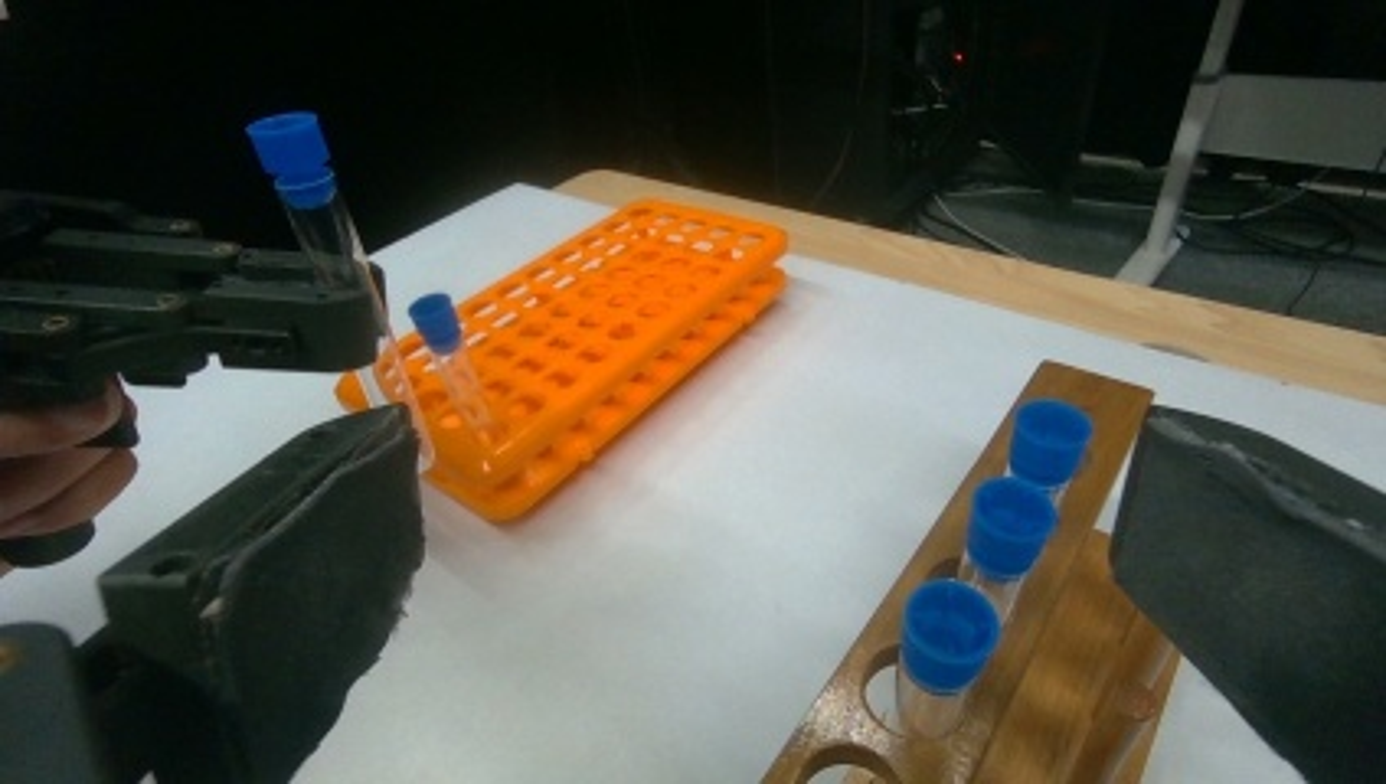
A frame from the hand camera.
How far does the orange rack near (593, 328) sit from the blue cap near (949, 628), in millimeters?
280 mm
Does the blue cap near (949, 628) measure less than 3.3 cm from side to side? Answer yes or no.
Yes
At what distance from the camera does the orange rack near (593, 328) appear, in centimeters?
38.1 cm
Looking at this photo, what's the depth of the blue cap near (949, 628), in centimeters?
13.1 cm
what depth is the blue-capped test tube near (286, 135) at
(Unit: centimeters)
17.1 cm
